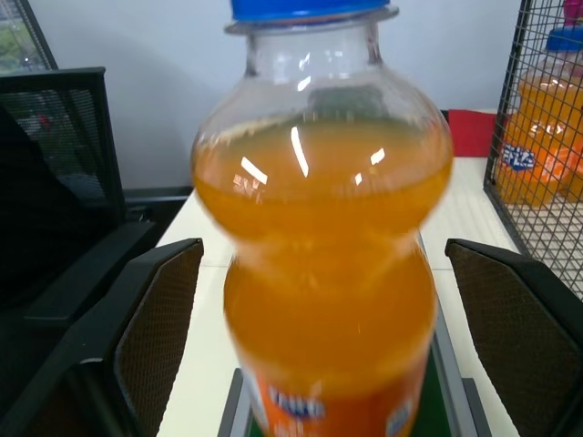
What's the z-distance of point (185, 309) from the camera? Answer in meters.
Point (185, 309) sits about 0.086 m away.
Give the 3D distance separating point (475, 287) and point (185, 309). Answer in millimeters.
Estimated: 71 mm.
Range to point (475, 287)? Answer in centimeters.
Depth: 8.8 cm.
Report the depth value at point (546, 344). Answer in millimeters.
63 mm from the camera.
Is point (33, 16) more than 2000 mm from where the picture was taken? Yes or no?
no
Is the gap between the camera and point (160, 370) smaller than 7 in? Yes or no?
yes
